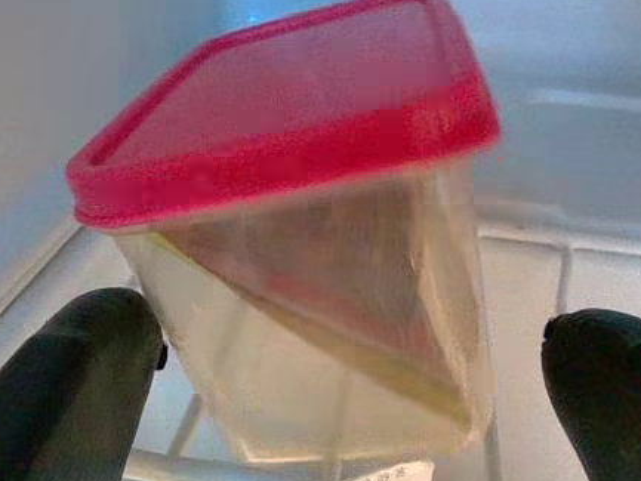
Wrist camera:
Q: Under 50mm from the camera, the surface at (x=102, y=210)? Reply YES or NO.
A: NO
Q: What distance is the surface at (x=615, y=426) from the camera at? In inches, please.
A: 3.2in
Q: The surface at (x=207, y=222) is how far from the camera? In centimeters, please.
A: 8.6cm
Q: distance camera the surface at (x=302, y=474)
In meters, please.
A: 0.111m
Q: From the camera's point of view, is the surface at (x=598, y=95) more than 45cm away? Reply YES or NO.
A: NO
